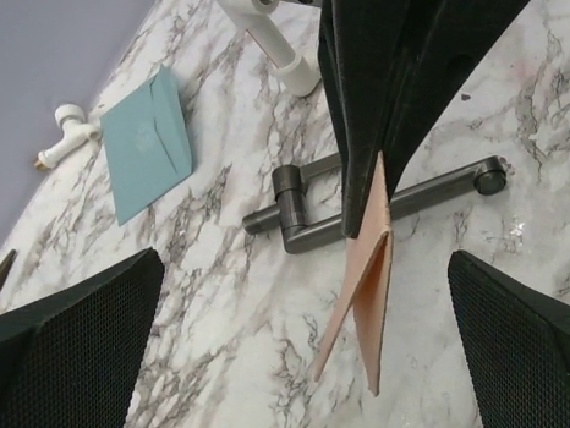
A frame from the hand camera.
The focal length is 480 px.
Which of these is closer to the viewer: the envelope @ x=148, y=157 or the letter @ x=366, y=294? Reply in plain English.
The letter is nearer the lens.

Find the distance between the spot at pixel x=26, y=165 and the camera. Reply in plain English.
It's about 710 mm away.

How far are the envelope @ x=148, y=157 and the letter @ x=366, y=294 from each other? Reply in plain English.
Just about 504 mm.

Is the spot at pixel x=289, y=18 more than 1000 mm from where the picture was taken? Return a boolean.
False

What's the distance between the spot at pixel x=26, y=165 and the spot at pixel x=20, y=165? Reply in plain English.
Looks like 9 mm.

